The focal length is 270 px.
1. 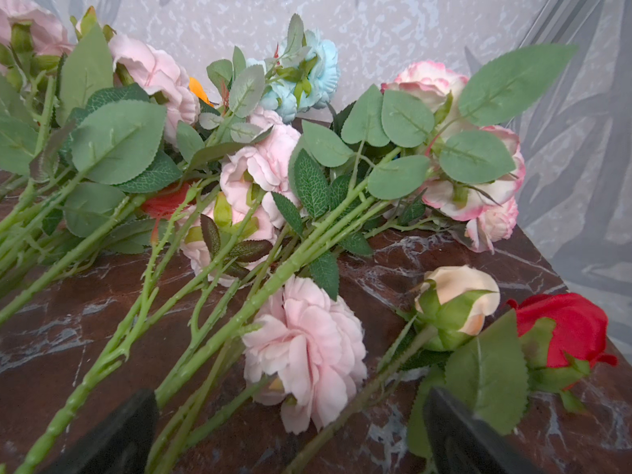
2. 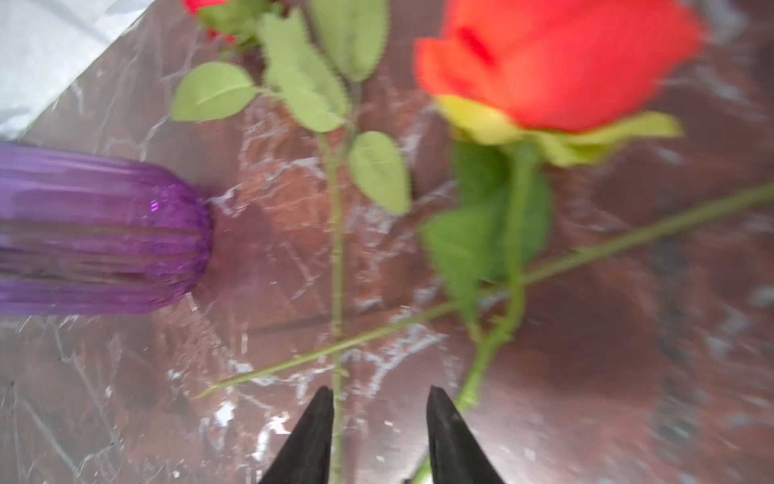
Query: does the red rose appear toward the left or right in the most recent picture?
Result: right
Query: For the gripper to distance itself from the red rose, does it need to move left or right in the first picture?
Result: left
